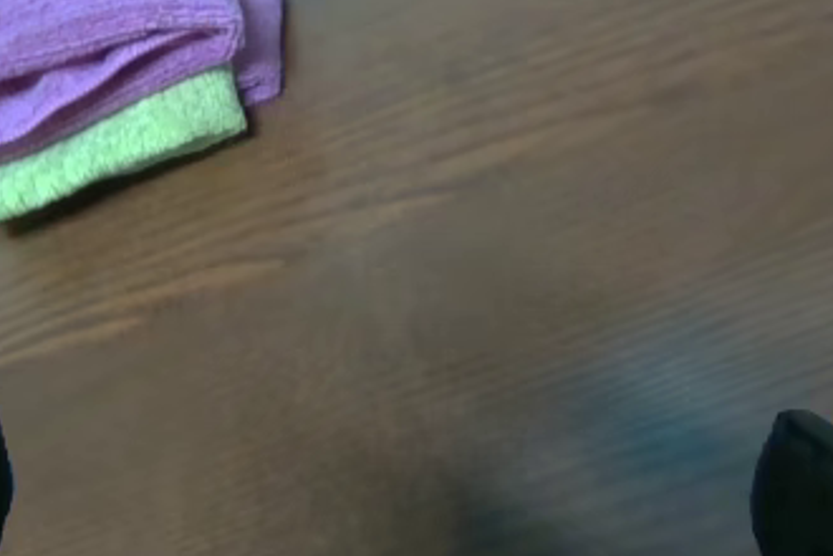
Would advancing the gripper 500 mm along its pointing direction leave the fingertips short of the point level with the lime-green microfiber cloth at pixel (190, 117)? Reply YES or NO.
NO
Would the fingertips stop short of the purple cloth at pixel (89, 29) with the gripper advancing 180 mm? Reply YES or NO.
YES
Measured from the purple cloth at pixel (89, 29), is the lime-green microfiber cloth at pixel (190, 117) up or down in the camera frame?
down
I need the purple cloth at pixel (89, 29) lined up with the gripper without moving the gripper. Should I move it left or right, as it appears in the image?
right
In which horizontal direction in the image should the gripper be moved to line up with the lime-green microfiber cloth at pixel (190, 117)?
left
